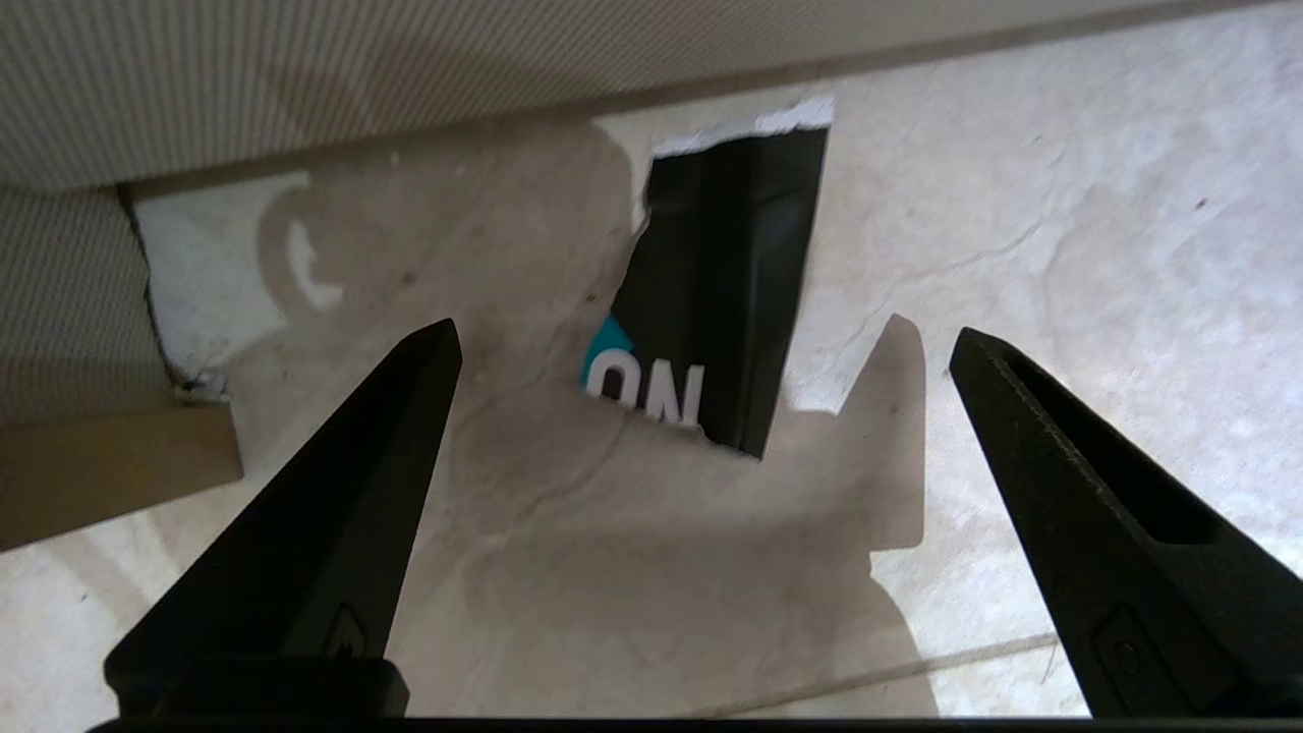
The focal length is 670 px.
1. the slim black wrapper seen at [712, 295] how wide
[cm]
roughly 3.3 centimetres
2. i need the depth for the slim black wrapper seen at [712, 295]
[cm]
roughly 12.6 centimetres
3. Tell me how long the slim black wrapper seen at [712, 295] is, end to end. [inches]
roughly 2.1 inches
